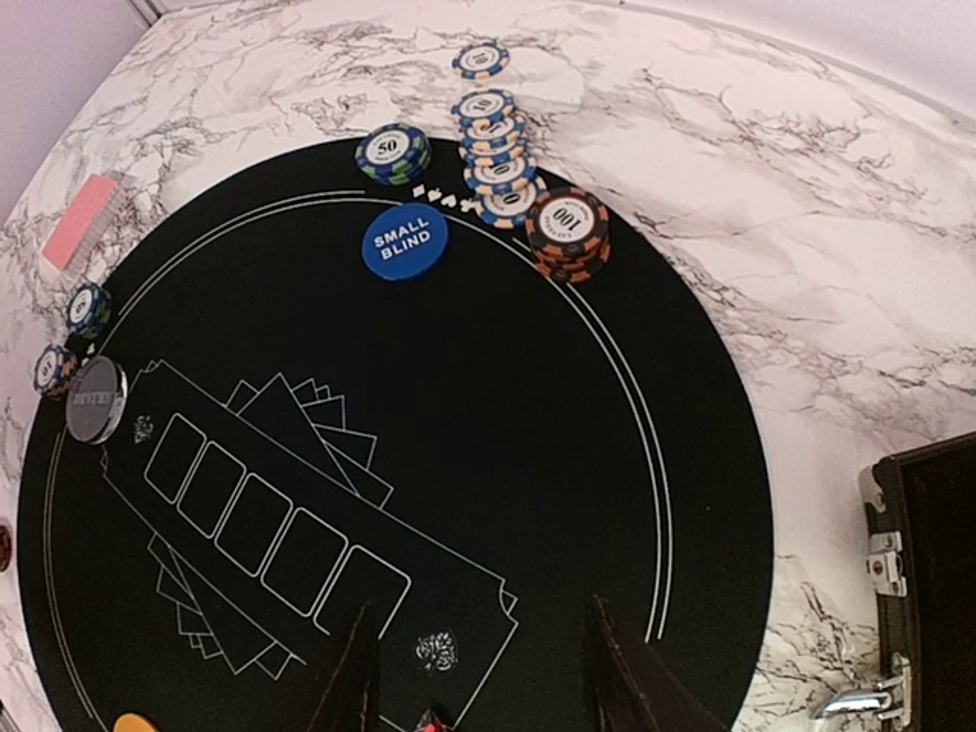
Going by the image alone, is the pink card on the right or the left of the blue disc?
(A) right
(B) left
(B) left
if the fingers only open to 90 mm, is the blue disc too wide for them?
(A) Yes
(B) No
(B) No
